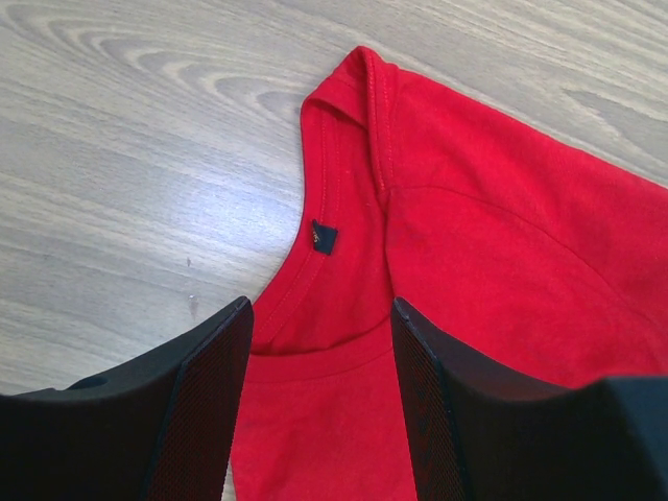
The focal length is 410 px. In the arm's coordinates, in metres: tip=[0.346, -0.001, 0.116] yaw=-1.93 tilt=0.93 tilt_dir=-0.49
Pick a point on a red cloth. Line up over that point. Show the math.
Red cloth: at (520, 240)
Going straight down, the gripper lands at: (300, 294)
Error right in the picture ≈ 0.140 m
Error up in the picture ≈ 0.032 m
Picture right, in the arm's axes = (cos(yaw), sin(yaw)) = (cos(-1.93), sin(-1.93)) = (-0.352, -0.936)
Picture up, in the arm's axes = (-sin(yaw), cos(yaw)) = (0.936, -0.352)
Move = error right · picture right + error up · picture up = 0.140 · (-0.352, -0.936) + 0.032 · (0.936, -0.352) = (-0.019, -0.142) m
Target = tip + move = (0.346, -0.001) + (-0.019, -0.142) = (0.327, -0.143) m
Distance to move = √((-0.019)² + (-0.142)²) = 0.143 m
Lined up before the move (within 0.02 m)? 0.143 ≥ 0.02, so no
